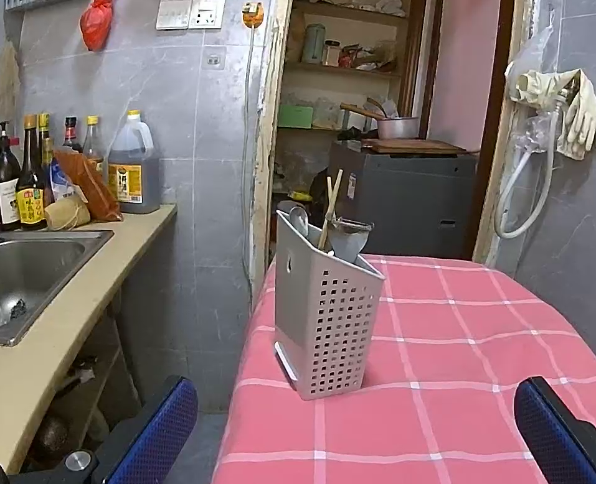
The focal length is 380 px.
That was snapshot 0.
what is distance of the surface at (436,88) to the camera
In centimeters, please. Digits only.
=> 185.8
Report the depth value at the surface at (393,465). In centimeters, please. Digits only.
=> 27.5
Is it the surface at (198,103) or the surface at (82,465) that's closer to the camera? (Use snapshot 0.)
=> surface at (82,465)
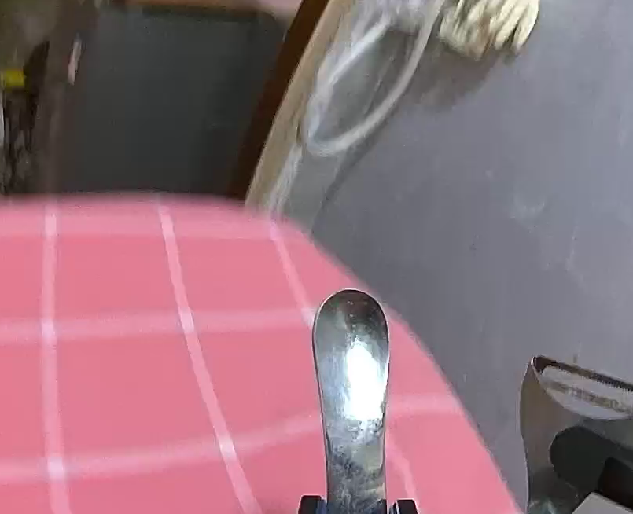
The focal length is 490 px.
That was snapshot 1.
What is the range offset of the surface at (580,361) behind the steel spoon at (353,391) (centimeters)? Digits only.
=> 47.7
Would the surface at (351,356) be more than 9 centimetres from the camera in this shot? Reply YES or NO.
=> YES
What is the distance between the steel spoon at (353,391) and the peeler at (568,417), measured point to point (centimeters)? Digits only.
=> 8.2
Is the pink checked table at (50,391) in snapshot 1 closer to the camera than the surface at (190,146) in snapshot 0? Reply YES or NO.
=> YES
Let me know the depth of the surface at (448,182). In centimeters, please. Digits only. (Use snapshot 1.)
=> 79.4
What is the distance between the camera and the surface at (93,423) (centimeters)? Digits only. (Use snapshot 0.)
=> 99.3
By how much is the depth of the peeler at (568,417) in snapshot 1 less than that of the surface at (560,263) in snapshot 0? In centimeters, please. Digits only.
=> 75.2
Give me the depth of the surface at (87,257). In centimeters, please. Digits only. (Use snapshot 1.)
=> 35.7
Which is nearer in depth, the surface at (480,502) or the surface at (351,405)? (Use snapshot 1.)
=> surface at (351,405)
